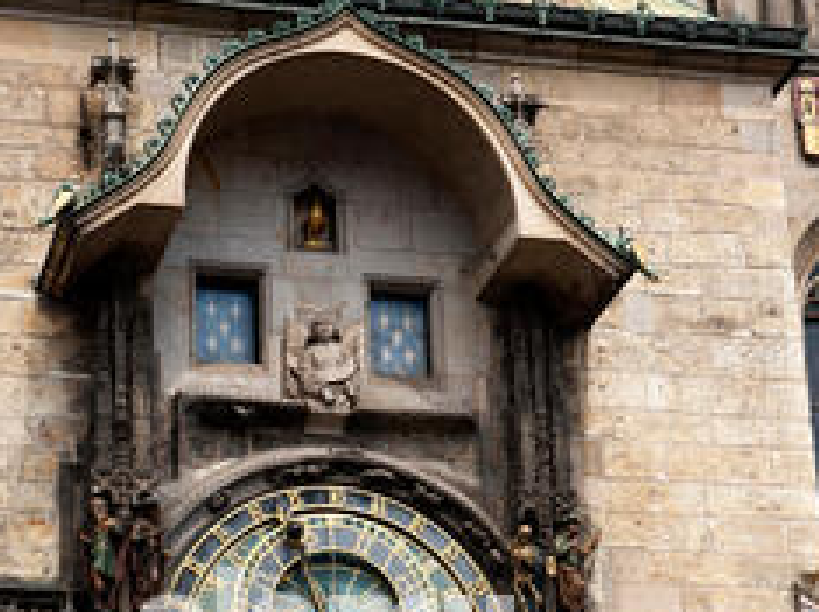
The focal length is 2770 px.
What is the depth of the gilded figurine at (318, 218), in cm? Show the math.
Edge pixels: (318, 186), (318, 251)
Physical size ≈ 39.4 cm
Size in the image = 251 - 186 = 65 px
Depth = focal length * physical size / size in the image = 2770 * 39.4 / 65 = 1679.0 cm
